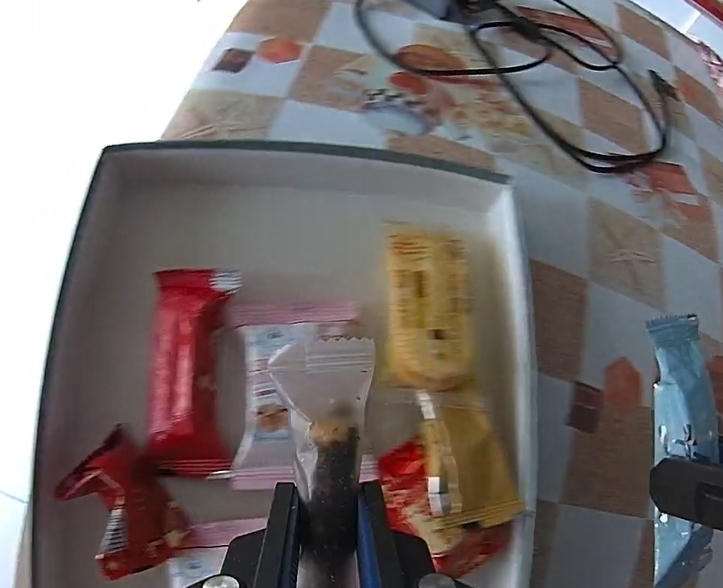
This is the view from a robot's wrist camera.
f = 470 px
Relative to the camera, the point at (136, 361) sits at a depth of 206 millimeters.
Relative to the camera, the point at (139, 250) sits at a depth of 226 millimeters.
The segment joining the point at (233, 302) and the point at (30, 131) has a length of 220 millimeters.
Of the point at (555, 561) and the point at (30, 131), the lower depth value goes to the point at (555, 561).
